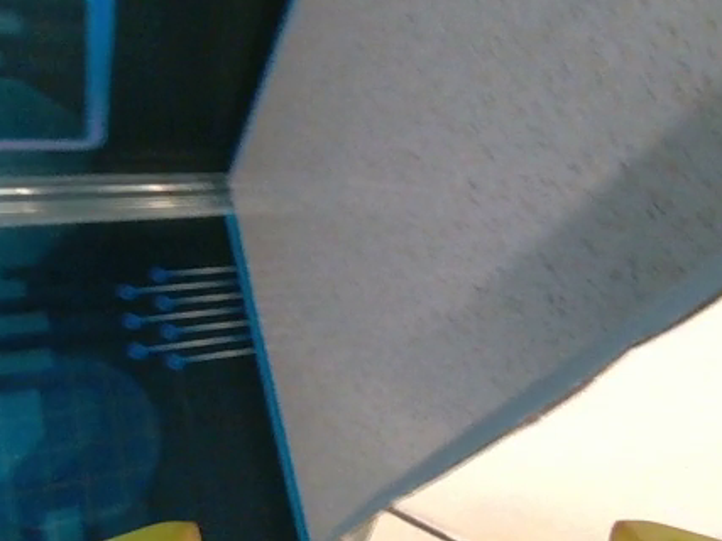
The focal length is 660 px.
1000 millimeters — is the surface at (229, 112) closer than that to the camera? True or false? true
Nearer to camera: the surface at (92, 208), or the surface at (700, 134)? The closer one is the surface at (700, 134).
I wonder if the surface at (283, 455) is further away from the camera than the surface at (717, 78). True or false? true
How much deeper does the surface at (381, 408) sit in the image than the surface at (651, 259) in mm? Close to 233 millimeters.
